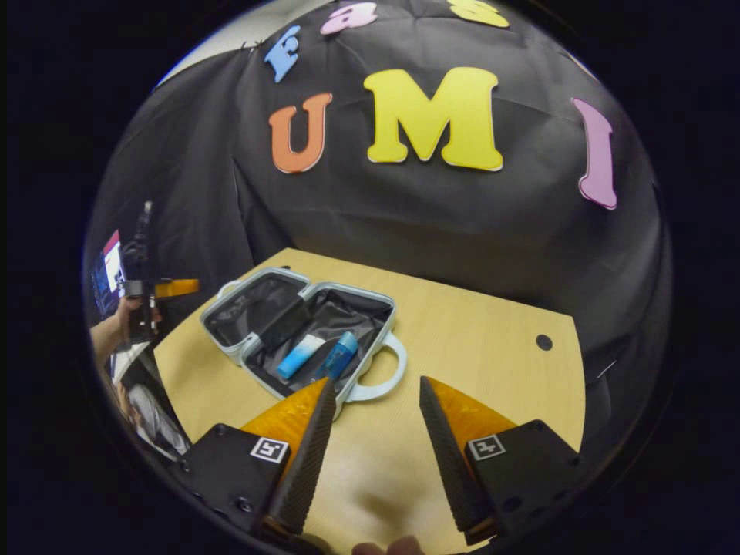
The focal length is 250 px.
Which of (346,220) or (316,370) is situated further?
(346,220)

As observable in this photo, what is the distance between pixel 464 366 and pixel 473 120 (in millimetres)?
614

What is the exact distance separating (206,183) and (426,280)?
37.42 inches

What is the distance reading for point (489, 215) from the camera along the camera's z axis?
514mm

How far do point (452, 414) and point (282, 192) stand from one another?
975 millimetres

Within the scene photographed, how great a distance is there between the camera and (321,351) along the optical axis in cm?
46.0

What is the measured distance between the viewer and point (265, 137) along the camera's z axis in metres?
0.735

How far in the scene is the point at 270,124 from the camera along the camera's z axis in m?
0.684

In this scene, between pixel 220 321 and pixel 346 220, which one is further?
pixel 346 220

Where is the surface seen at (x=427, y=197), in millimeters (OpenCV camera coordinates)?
(146, -234, 580)

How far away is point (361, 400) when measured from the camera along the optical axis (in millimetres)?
344

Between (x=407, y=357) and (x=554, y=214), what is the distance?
19.37 inches

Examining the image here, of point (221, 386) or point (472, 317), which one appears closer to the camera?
point (221, 386)

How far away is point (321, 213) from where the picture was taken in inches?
32.12

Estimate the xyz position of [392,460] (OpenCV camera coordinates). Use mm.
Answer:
(31, 313, 262)

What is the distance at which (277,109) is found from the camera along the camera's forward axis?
2.059ft

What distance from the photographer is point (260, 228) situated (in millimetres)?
1039
